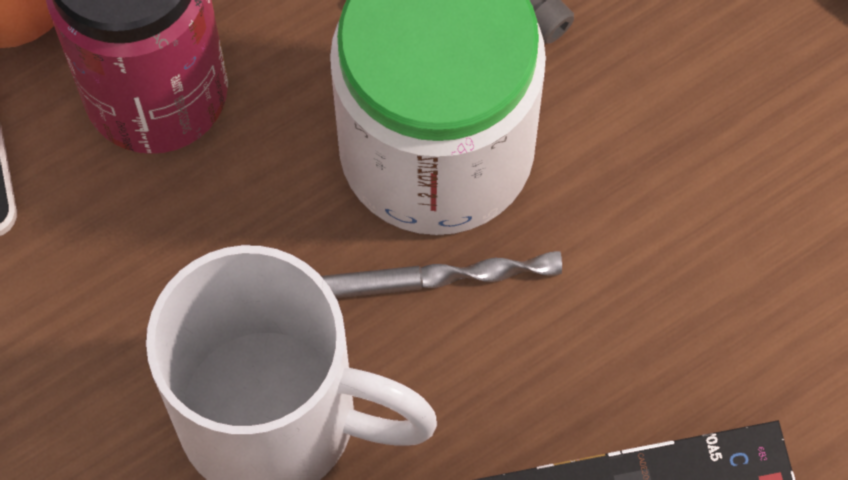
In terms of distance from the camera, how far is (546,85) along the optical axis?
36.34 inches

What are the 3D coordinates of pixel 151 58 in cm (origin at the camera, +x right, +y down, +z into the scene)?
(-10.6, -7.1, 82.1)

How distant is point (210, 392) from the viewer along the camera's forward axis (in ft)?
2.854

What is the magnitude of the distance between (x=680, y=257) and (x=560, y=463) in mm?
121

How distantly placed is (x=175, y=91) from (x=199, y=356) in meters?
0.109

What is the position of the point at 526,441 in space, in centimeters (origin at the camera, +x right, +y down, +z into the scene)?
(4.2, 8.3, 86.7)

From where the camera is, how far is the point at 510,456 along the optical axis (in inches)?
34.04

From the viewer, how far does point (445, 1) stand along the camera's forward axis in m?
0.813

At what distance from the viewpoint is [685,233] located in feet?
2.948

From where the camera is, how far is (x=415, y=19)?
0.810 meters

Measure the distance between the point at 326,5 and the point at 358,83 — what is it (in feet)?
0.473

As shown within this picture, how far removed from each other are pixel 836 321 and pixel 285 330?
230mm

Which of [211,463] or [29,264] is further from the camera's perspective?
[29,264]

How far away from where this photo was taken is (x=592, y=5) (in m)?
0.937

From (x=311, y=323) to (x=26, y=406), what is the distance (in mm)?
127

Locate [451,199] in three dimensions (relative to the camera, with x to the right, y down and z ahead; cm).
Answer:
(1.1, -1.6, 85.5)

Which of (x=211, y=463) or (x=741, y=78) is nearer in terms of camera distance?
(x=211, y=463)

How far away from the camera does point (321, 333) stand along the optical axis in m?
0.845

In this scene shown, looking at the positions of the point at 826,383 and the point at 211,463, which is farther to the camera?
the point at 826,383

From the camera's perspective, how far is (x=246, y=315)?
0.856 metres

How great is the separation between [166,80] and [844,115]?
0.968 feet
